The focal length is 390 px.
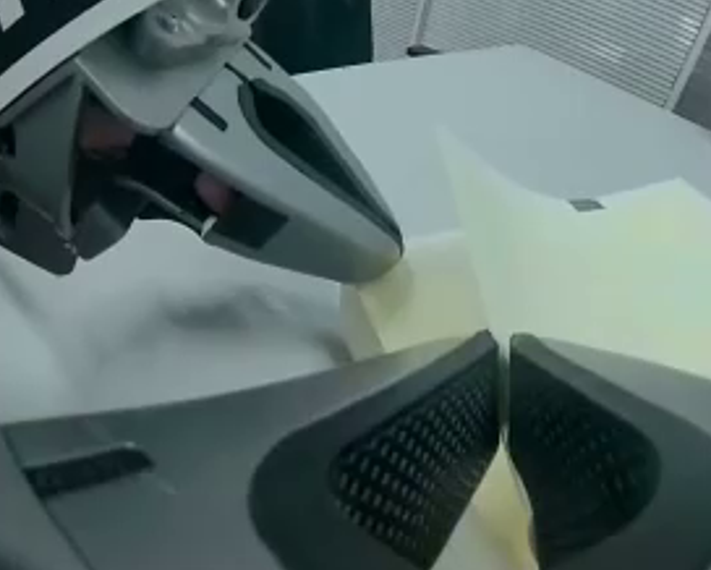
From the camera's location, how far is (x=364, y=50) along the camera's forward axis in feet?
3.403

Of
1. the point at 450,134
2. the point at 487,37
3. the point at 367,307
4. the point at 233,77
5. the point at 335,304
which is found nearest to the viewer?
the point at 233,77

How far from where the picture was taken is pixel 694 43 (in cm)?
72.4

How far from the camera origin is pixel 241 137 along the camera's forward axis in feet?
0.423

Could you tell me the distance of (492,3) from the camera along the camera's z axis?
3.738 ft

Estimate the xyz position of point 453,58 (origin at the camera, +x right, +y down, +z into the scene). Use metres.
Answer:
(0.147, -0.378, 0.584)

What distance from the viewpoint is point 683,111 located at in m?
0.868

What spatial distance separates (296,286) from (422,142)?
210 millimetres

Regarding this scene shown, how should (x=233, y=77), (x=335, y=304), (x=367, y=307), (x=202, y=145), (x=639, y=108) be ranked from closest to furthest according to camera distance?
(x=202, y=145), (x=233, y=77), (x=367, y=307), (x=335, y=304), (x=639, y=108)

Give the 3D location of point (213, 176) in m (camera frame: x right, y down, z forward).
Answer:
(-0.044, -0.030, 0.121)

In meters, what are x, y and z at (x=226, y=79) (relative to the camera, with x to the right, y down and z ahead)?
(-0.051, -0.069, 0.136)

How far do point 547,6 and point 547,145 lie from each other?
41.18 inches

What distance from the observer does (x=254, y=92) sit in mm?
150

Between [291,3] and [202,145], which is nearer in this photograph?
[202,145]

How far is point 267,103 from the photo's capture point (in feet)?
0.516

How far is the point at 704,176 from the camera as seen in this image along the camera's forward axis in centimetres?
39.9

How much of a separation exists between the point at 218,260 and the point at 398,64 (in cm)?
43.1

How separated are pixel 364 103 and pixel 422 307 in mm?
333

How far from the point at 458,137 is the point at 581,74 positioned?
517 millimetres

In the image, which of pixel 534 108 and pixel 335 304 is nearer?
pixel 335 304

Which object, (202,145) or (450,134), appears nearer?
(202,145)

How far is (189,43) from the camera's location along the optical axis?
0.109 meters

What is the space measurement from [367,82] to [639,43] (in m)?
1.049
